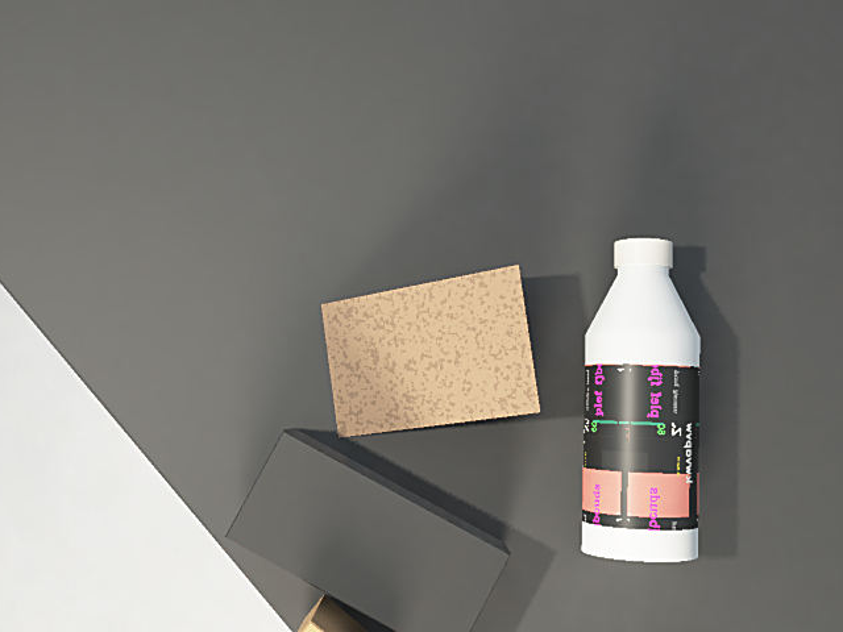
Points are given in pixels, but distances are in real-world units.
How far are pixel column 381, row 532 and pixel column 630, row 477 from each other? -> 127 mm
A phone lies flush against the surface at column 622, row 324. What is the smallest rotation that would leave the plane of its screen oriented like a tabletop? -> 42 degrees
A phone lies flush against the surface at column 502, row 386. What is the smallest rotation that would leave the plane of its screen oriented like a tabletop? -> 29 degrees
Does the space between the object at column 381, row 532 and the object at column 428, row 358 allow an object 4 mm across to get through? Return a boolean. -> true
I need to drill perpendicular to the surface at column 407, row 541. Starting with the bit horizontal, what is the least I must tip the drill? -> 90 degrees
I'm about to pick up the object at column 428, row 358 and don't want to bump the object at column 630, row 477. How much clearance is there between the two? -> 26 mm
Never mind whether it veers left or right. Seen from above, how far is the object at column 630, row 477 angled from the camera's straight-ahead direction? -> 3 degrees
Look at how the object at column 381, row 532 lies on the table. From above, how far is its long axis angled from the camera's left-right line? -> 28 degrees
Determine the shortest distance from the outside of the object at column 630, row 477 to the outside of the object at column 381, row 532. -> 38 mm
